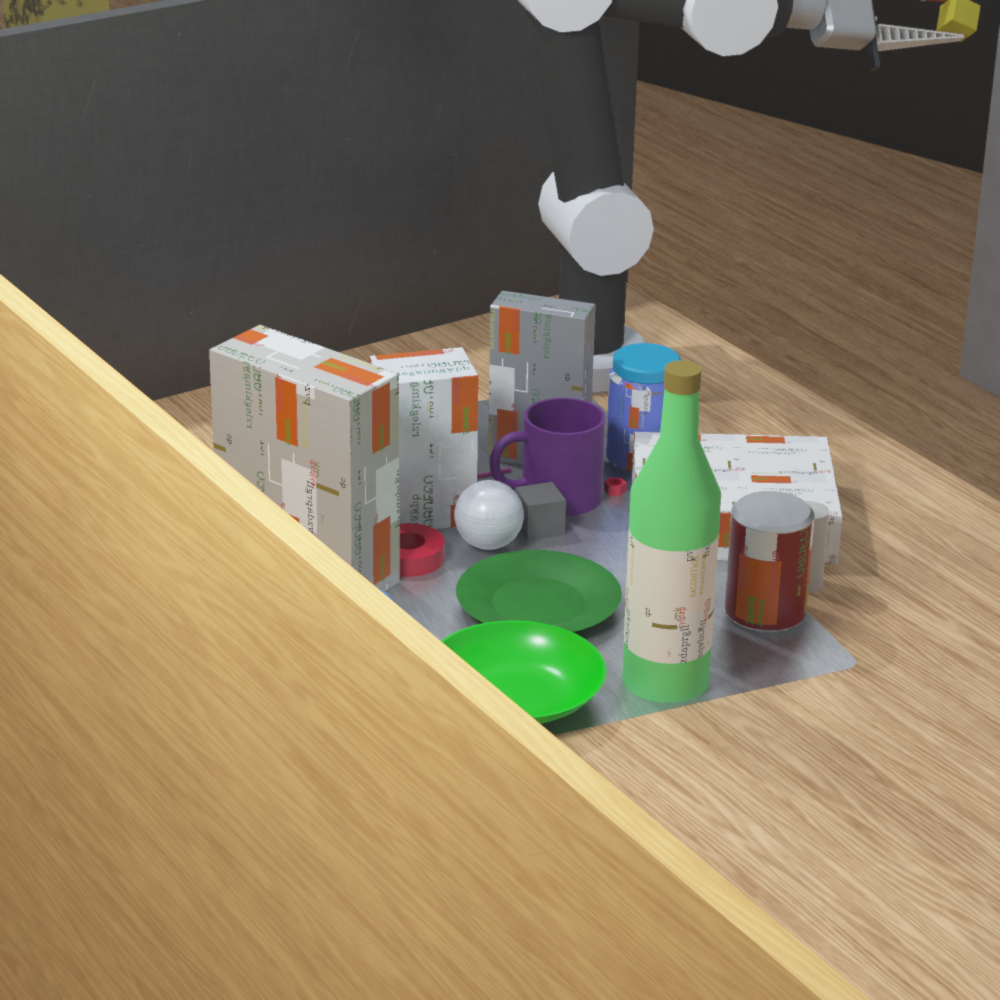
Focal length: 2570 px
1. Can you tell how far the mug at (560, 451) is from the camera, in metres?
approximately 2.47 meters
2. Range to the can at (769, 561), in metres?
approximately 2.28 meters
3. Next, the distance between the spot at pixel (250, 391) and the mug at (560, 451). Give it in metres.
approximately 0.33 meters
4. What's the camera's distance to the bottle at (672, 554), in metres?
approximately 2.14 meters
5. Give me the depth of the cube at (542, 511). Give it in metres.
approximately 2.45 meters
